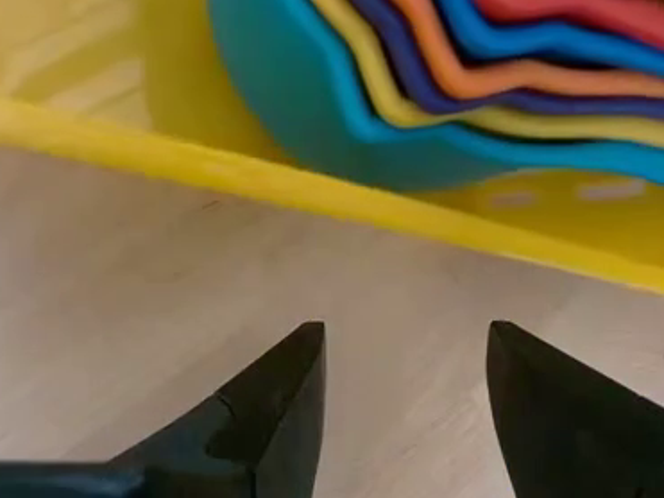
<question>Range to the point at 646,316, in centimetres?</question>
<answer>about 18.1 cm</answer>
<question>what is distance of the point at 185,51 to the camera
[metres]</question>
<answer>about 0.124 m</answer>
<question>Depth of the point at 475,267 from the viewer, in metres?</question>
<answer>about 0.154 m</answer>
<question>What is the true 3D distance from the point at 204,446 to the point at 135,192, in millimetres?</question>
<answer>about 72 mm</answer>
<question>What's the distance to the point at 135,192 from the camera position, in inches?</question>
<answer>about 4.7 in</answer>
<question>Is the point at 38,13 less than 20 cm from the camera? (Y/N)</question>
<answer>Y</answer>
